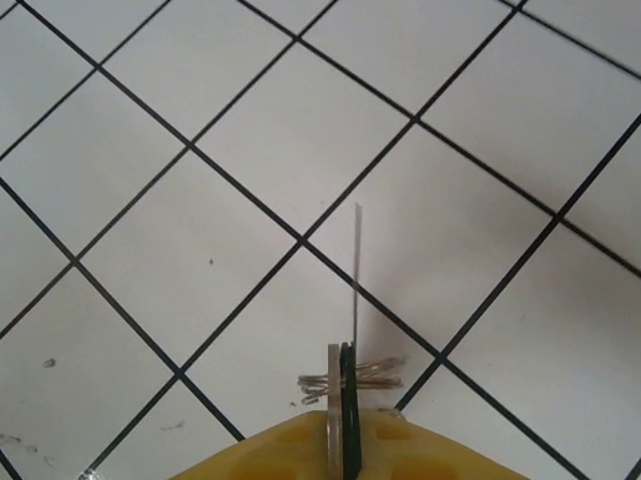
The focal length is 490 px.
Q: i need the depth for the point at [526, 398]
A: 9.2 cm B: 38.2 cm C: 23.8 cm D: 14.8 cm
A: C: 23.8 cm
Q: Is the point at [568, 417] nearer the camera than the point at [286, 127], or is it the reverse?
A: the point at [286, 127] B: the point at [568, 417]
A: B: the point at [568, 417]
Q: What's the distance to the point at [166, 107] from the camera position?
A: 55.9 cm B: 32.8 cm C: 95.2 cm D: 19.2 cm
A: B: 32.8 cm
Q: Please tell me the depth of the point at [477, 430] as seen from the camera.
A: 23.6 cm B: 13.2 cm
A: A: 23.6 cm
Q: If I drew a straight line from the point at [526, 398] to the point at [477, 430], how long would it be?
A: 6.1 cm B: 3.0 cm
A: B: 3.0 cm
